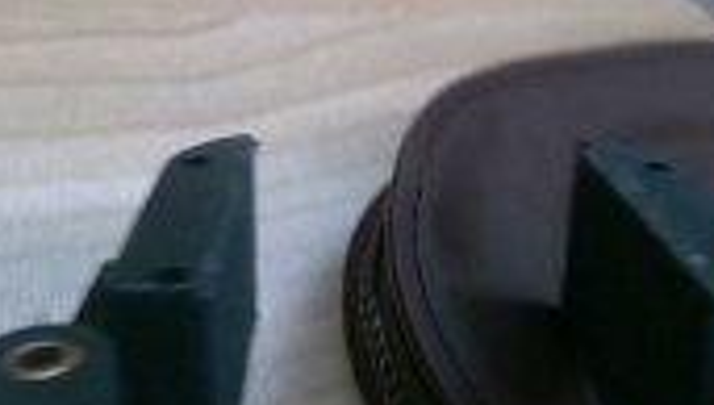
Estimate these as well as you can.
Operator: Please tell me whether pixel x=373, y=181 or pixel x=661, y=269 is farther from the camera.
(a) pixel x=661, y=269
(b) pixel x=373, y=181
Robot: b
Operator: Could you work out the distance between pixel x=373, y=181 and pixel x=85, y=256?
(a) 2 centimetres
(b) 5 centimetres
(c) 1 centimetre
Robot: b
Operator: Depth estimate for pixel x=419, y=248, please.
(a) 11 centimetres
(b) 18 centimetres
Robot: a
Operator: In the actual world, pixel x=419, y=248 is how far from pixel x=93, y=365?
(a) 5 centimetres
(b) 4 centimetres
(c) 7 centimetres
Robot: a
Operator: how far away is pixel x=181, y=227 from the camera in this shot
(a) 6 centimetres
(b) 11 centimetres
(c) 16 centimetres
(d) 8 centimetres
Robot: d
